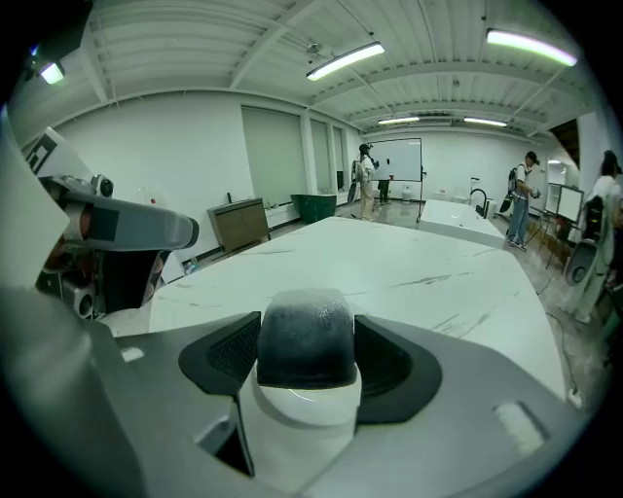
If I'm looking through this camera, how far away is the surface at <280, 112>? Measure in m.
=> 2.549 m
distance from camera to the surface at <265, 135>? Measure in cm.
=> 251.2 cm
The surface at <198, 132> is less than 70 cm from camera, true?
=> No
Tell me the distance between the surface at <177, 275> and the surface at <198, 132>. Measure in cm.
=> 217.1 cm
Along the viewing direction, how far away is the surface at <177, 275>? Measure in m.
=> 1.612 m
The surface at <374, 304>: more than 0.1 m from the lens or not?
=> Yes
